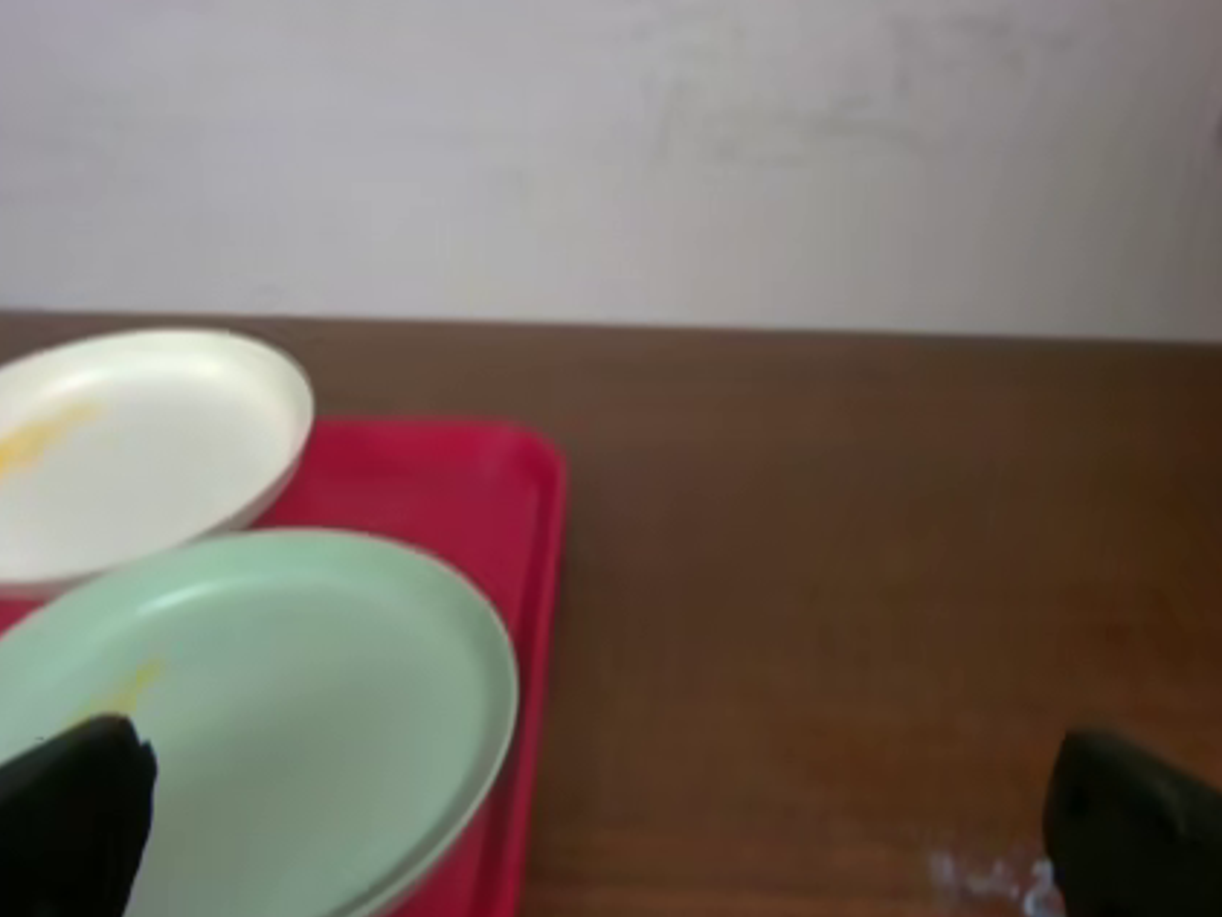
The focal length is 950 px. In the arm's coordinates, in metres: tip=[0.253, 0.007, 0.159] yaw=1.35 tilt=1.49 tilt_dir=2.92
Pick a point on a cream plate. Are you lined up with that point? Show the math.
Cream plate: pixel (94, 457)
Where the gripper would land, going straight down: below the image
Error right in the image ≈ -0.247 m
Error up in the image ≈ 0.329 m
Image right, in the arm's axes = (cos(yaw), sin(yaw)) = (cos(1.35), sin(1.35)) = (0.219, 0.976)
Image up, in the arm's axes = (-sin(yaw), cos(yaw)) = (-0.976, 0.219)
Move = error right × image right + error up × image up = -0.247 × (0.219, 0.976) + 0.329 × (-0.976, 0.219) = (-0.375, -0.169) m
New position = tip + move = (0.253, 0.007) + (-0.375, -0.169) = (-0.122, -0.162) m
Length of the move = √((-0.375)² + (-0.169)²) = 0.411 m
Lined up (within 0.02 m)? 0.411 ≥ 0.02, so no
